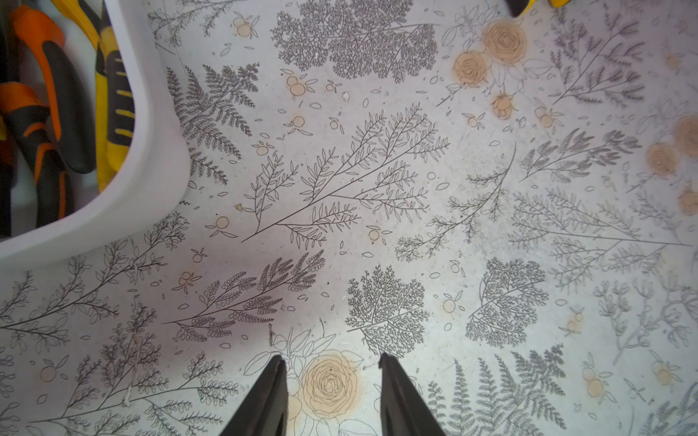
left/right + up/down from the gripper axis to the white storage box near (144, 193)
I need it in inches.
left by 3.8, then up by 1.9
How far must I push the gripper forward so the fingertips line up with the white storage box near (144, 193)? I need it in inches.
2.0
